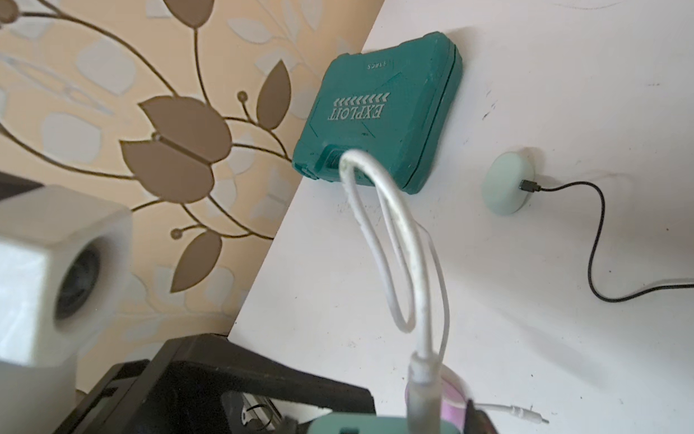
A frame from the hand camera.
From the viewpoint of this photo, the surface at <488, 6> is 0.49 meters away.
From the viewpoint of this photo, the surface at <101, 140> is 0.54 meters away.
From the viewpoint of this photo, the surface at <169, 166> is 0.60 meters away.
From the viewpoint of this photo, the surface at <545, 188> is 0.35 meters away.
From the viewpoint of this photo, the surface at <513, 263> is 0.35 meters away.
